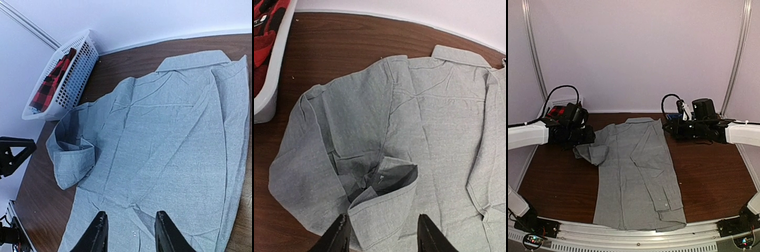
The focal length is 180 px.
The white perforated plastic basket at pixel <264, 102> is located 13.6 cm from the end effector's fingertips.
